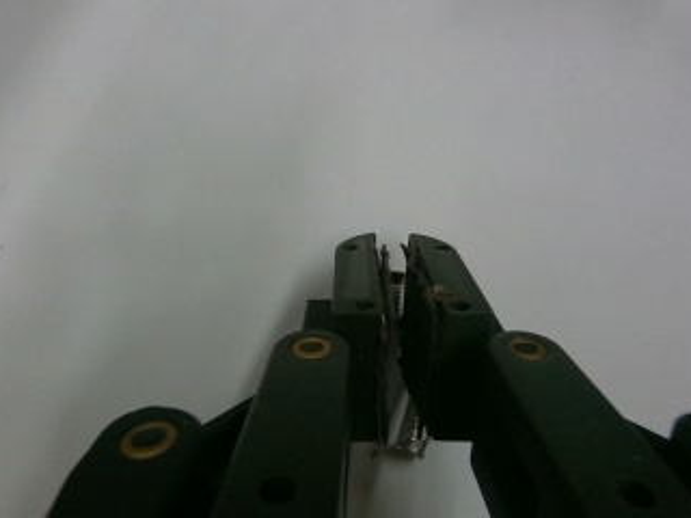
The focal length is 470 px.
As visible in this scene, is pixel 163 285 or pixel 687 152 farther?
pixel 687 152

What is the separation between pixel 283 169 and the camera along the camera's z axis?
125mm

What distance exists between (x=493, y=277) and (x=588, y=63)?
8.4 centimetres

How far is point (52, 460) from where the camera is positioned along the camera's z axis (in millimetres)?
96

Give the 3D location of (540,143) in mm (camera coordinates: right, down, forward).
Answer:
(57, -34, 137)

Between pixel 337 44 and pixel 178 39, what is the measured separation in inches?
1.83

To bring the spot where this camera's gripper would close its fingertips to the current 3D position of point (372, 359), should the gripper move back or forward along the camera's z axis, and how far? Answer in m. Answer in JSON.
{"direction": "back", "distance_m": 0.037}

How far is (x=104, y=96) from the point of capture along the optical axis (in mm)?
126

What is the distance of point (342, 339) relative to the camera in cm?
7.2

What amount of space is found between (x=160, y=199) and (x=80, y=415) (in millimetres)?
53

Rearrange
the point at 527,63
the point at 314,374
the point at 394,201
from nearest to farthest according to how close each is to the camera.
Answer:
the point at 314,374 → the point at 394,201 → the point at 527,63

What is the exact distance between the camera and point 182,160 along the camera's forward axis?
12.2cm

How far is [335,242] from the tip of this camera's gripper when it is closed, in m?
0.02

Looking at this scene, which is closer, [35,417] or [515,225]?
[35,417]

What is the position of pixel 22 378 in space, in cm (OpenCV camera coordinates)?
(-6.9, 2.6, 10.0)

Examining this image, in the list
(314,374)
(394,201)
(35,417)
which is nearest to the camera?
(314,374)

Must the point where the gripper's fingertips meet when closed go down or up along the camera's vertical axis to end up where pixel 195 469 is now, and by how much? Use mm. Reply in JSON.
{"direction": "down", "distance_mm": 18}

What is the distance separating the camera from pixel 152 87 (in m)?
0.13

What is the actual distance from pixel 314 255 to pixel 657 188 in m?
0.10

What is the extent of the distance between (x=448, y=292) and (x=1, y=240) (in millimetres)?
104

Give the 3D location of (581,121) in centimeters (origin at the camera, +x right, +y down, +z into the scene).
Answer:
(7.2, -4.2, 14.2)

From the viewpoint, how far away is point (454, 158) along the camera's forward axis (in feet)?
0.43

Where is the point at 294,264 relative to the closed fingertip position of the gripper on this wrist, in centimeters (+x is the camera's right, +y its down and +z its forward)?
(-2.3, -0.6, 0.3)

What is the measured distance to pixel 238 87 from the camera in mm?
132

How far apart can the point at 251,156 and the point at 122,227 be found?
3.7cm

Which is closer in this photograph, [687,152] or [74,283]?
[74,283]

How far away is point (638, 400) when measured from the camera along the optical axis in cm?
11.4
